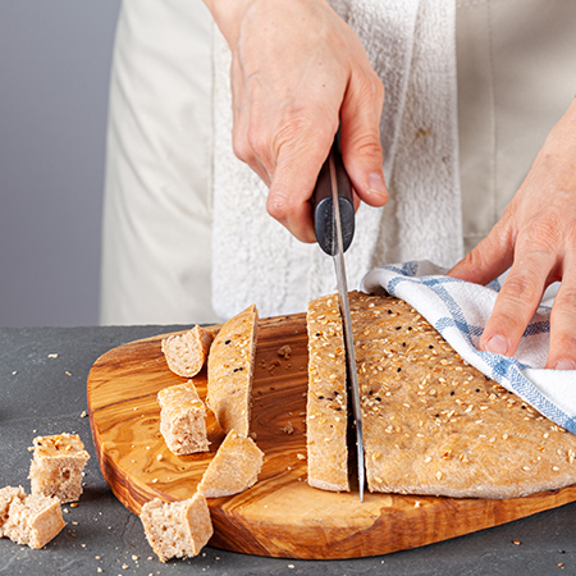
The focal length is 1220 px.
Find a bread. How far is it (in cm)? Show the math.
Pixel: (451, 417)
Endpoints: (356, 351), (561, 487)
Size in pixels = sqrt((561 - 356)^2 + (487 - 351)^2) = 246 px
Physical size ≈ 14.9 cm
Distance = focal length * physical size / size in pixels = 1220 * 14.9 / 246 = 73.9 cm
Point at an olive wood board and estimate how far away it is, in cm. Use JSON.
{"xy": [283, 464], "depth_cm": 74.3}
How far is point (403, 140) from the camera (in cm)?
109.2
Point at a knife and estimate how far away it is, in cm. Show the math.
Pixel: (337, 245)
Endpoints: (334, 140), (362, 501)
Size in pixels = sqrt((362 - 334)^2 + (501 - 140)^2) = 362 px
Physical size ≈ 25.1 cm
Distance = focal length * physical size / size in pixels = 1220 * 25.1 / 362 = 84.6 cm
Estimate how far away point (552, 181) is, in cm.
88.7
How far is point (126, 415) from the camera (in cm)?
80.9
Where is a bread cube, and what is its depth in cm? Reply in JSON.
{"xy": [22, 516], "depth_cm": 69.3}
